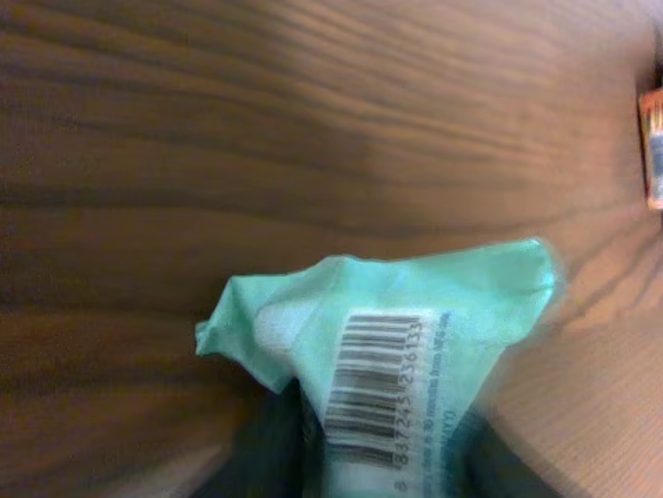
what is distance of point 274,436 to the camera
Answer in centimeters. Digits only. 6.7
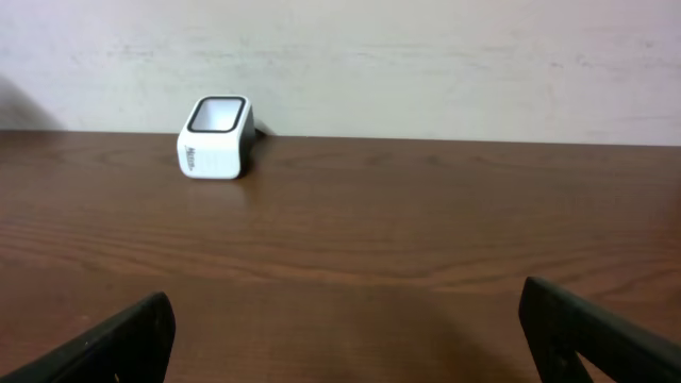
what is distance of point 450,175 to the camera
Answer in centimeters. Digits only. 48.0
